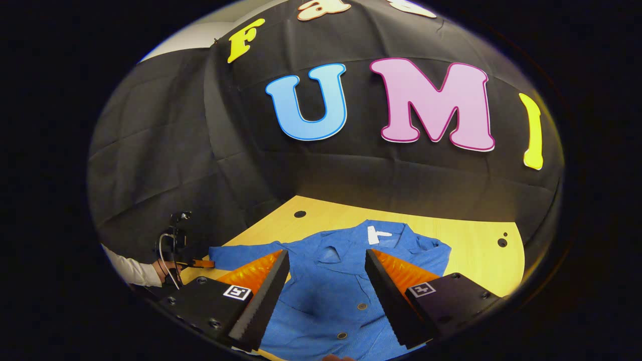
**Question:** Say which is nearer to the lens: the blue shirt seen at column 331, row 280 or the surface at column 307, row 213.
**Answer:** The blue shirt seen at column 331, row 280

